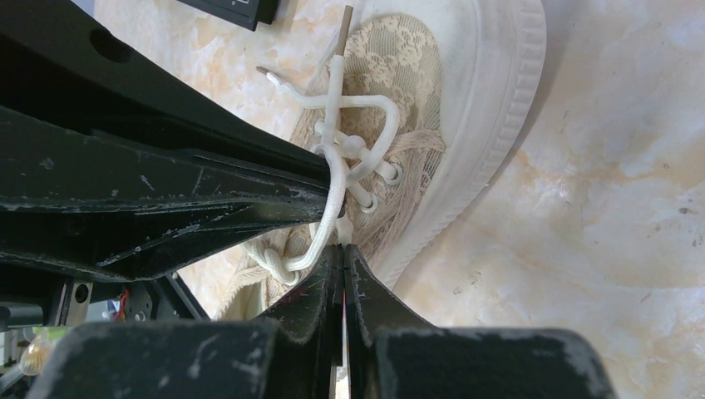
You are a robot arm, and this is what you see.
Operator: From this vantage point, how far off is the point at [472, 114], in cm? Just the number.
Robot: 13.0
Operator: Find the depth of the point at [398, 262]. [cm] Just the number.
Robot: 16.0
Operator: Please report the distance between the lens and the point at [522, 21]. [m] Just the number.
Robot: 0.127
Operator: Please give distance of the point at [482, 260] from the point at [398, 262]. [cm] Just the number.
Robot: 4.4
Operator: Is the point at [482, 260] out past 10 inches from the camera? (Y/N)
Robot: N
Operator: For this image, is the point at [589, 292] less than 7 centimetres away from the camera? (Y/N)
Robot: N
